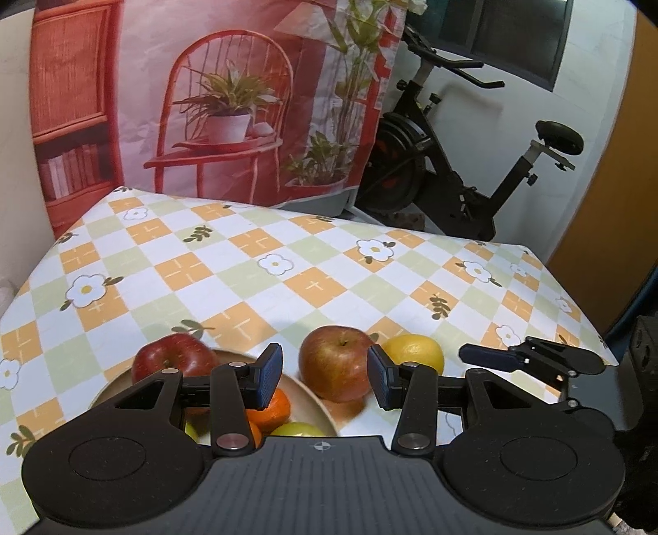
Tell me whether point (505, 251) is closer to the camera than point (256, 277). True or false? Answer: false
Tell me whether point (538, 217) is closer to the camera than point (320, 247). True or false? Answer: false
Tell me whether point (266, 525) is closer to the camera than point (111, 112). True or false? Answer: true
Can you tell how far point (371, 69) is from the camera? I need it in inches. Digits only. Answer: 38.3
